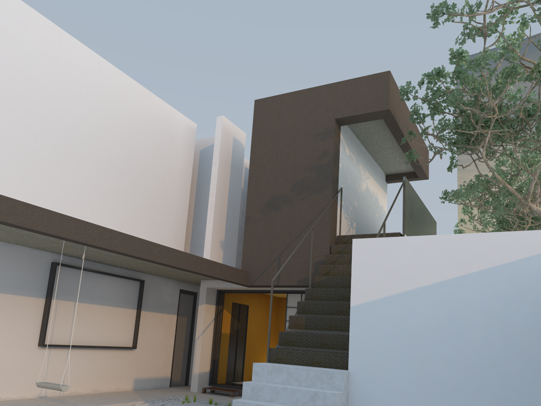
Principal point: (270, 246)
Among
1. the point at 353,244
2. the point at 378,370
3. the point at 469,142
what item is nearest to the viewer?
the point at 378,370

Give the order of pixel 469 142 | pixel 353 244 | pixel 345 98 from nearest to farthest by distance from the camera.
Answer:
pixel 353 244
pixel 469 142
pixel 345 98

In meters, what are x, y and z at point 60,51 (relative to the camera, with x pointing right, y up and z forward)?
(-3.40, 3.17, 7.55)

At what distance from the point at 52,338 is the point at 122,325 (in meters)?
1.43

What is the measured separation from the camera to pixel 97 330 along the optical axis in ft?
26.1

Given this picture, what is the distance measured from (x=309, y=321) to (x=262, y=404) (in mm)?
1570

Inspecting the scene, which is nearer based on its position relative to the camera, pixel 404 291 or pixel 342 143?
pixel 404 291

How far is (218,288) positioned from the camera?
9545mm

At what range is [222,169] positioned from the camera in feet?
33.0

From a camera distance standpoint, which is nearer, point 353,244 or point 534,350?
point 534,350

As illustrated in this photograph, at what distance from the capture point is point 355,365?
5186 millimetres

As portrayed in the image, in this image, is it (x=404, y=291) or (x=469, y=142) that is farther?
(x=469, y=142)

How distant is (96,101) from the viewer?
8157 millimetres

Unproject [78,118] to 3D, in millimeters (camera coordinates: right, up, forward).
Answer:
(-3211, 2161, 7822)

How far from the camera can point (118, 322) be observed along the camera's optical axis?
838 cm

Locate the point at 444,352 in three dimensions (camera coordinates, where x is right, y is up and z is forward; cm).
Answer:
(178, -108, 478)

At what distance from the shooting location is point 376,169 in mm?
10724

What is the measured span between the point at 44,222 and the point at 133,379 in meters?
4.58

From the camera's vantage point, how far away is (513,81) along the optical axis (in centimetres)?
571

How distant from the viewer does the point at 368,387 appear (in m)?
5.07

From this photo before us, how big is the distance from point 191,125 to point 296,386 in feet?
23.3

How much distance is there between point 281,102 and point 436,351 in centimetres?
596

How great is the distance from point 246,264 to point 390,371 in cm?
420
